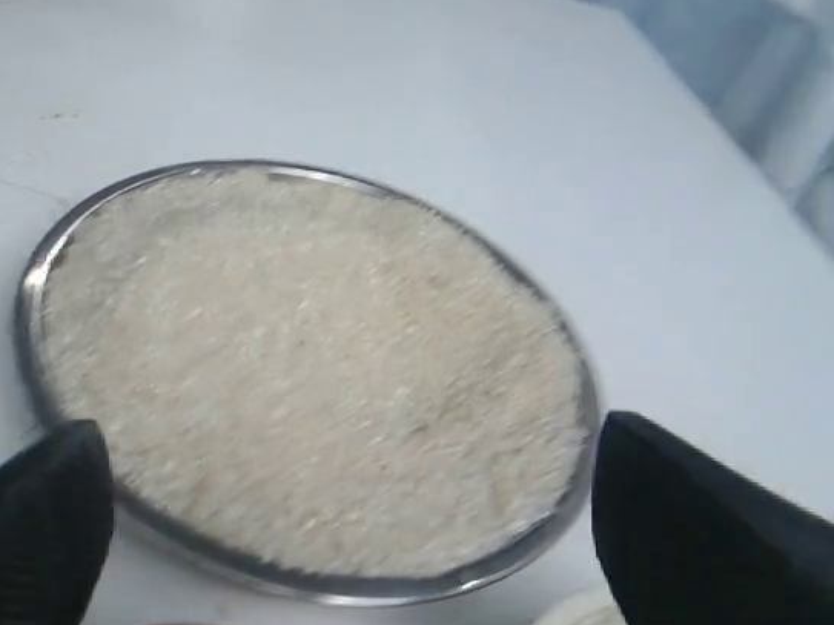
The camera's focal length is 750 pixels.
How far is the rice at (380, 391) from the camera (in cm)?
28.2
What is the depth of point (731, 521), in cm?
8.2
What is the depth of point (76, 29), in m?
0.524
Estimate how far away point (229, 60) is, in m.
0.555
